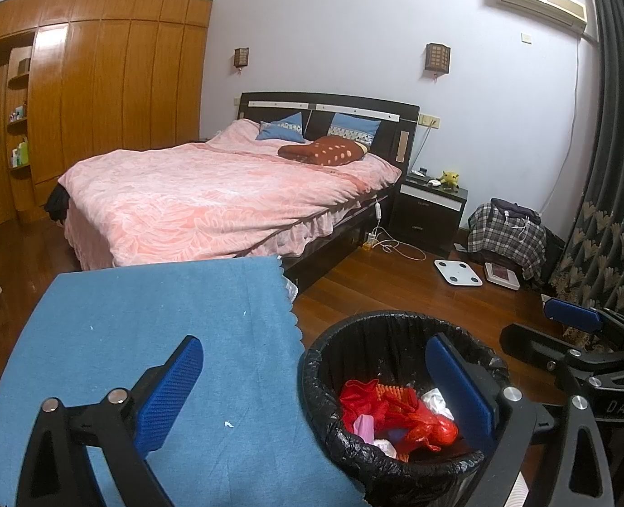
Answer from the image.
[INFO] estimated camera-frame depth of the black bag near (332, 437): 0.9 ft
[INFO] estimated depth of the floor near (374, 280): 5.0 ft
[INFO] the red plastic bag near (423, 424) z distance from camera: 1.1 ft
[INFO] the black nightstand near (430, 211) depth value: 5.8 ft
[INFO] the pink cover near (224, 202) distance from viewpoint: 3.1 ft
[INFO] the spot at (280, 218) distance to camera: 3.4 ft
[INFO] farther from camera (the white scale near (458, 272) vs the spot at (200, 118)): The spot at (200, 118)
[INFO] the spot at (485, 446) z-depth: 0.2 ft
